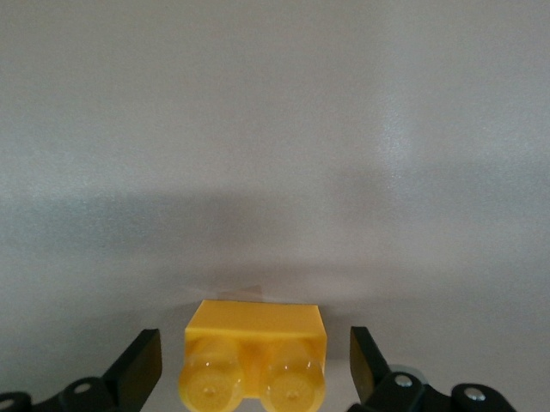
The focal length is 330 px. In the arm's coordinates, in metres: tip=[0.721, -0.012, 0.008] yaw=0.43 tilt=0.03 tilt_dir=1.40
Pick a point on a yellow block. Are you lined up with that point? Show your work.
Yellow block: pixel (249, 349)
Spot straight below the gripper: (256, 335)
Gap right in the image ≈ -0.002 m
Gap up in the image ≈ 0.001 m
Image right, in the arm's axes = (cos(yaw), sin(yaw)) = (cos(0.43), sin(0.43)) = (0.909, 0.417)
Image up, in the arm's axes = (-sin(yaw), cos(yaw)) = (-0.417, 0.909)
Move = gap right * image right + gap up * image up = -0.002 * (0.909, 0.417) + 0.001 * (-0.417, 0.909) = (-0.002, 0.000) m
New position = tip + move = (0.721, -0.012) + (-0.002, 0.000) = (0.719, -0.012) m
Distance to move = sqrt((-0.002)^2 + 0.000^2) = 0.002 m
Lined up (within 0.02 m)? 0.002 < 0.02, so yes
